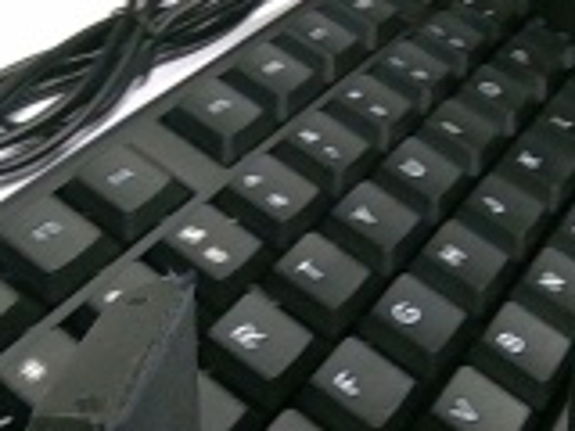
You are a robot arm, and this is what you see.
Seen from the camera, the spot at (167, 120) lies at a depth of 17.1 cm.
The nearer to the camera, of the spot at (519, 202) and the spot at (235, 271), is the spot at (235, 271).
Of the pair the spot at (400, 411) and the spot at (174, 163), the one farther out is the spot at (174, 163).
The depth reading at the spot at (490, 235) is 16.4 cm.
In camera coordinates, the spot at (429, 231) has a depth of 16.4 cm.
